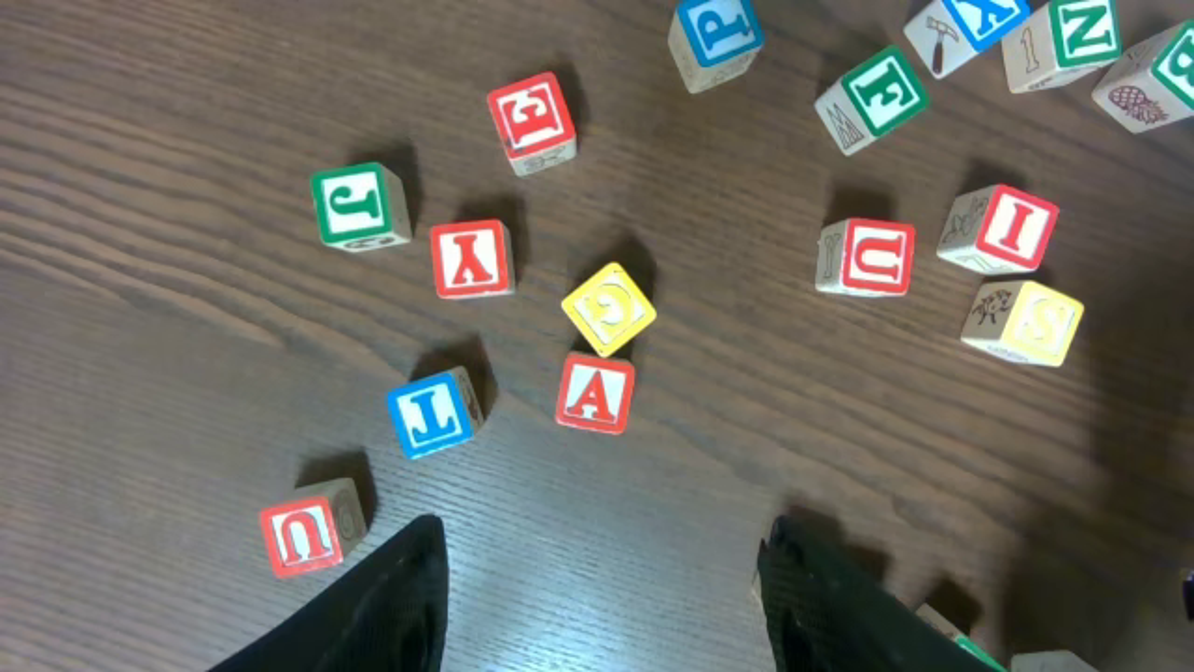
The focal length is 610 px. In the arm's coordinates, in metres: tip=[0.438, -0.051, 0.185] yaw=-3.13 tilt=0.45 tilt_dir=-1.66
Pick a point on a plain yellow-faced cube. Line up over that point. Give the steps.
Plain yellow-faced cube: pixel (607, 307)
Where the gripper would land: (579, 412)
Offset right in the picture ≈ 0.012 m
Offset up in the picture ≈ 0.045 m
Picture right, in the arm's axes = (cos(yaw), sin(yaw)) = (cos(-3.13), sin(-3.13)) = (-1.000, -0.012)
Picture up, in the arm's axes = (-sin(yaw), cos(yaw)) = (0.012, -1.000)
Move = offset right * picture right + offset up * picture up = 0.012 * (-1.000, -0.012) + 0.045 * (0.012, -1.000) = (-0.011, -0.045) m
Target = tip + move = (0.438, -0.051) + (-0.011, -0.045) = (0.427, -0.096) m
Distance to move = sqrt((-0.011)^2 + (-0.045)^2) = 0.046 m
Lined up before moving (within 0.02 m)? 0.046 >= 0.02, so no
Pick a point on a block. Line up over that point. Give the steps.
Block: pixel (715, 36)
Where the gripper would land: (579, 412)
Offset right in the picture ≈ 0.055 m
Offset up in the picture ≈ 0.159 m
Picture right, in the arm's axes = (cos(yaw), sin(yaw)) = (cos(-3.13), sin(-3.13)) = (-1.000, -0.012)
Picture up, in the arm's axes = (-sin(yaw), cos(yaw)) = (0.012, -1.000)
Move = offset right * picture right + offset up * picture up = 0.055 * (-1.000, -0.012) + 0.159 * (0.012, -1.000) = (-0.053, -0.160) m
Target = tip + move = (0.438, -0.051) + (-0.053, -0.160) = (0.385, -0.211) m
Distance to move = sqrt((-0.053)^2 + (-0.160)^2) = 0.169 m
Lined up before moving (within 0.02 m)? 0.169 >= 0.02, so no
